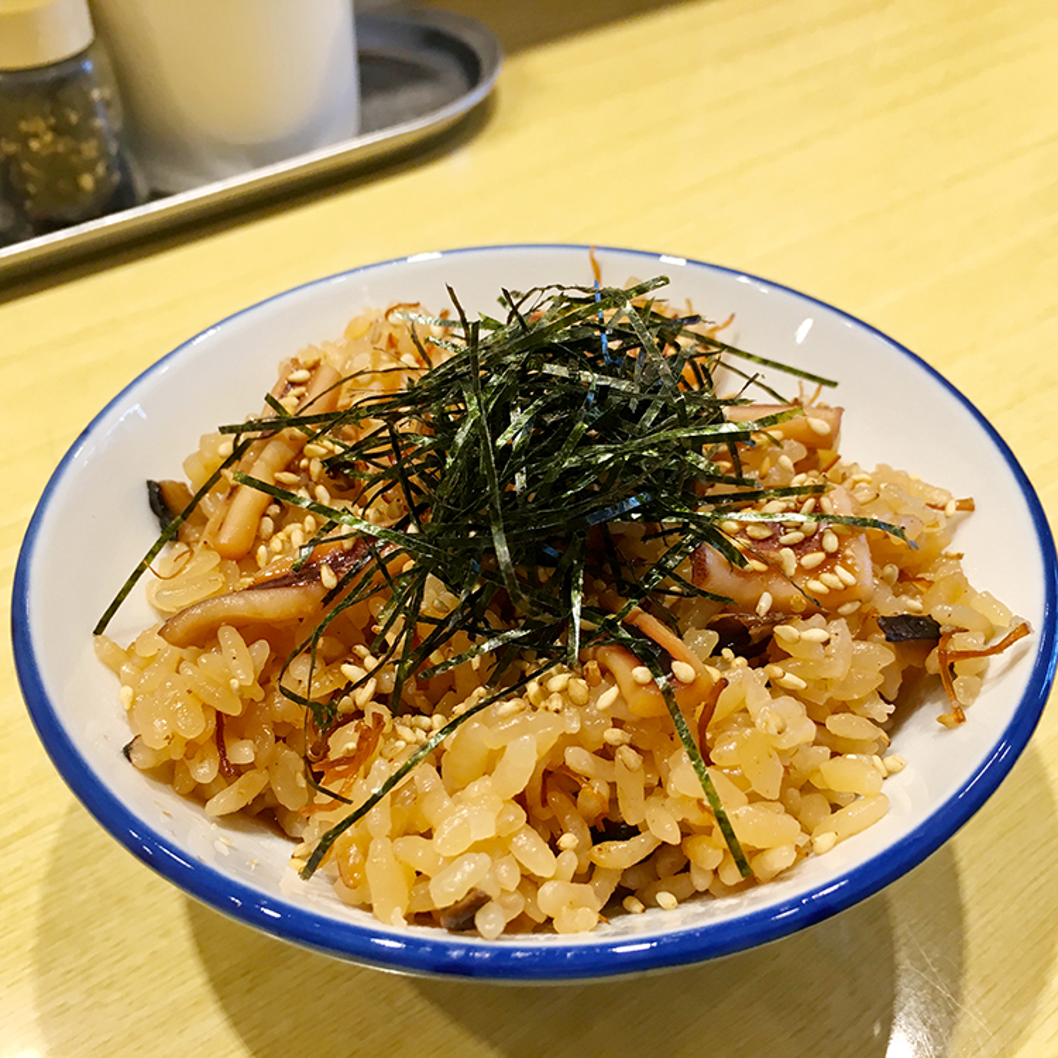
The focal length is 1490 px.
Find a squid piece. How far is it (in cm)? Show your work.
Position in the image: (263, 600)
Edge pixels: (162, 638), (366, 553)
Size in pixels = √((366 − 162)² + (638 − 553)²) = 221 px
Real size ≈ 2.7 cm
Depth = focal length × real size ÷ size in pixels = 1490 × 2.7 ÷ 221 = 18.2 cm
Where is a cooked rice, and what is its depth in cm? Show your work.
Position in the image: (570, 735)
Edge pixels: (133, 728), (979, 679)
Size in pixels = √((979 − 133)² + (728 − 679)²) = 847 px
Real size ≈ 10.0 cm
Depth = focal length × real size ÷ size in pixels = 1490 × 10.0 ÷ 847 = 17.6 cm
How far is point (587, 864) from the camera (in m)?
0.171
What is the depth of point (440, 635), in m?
0.181
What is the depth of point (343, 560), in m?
0.188
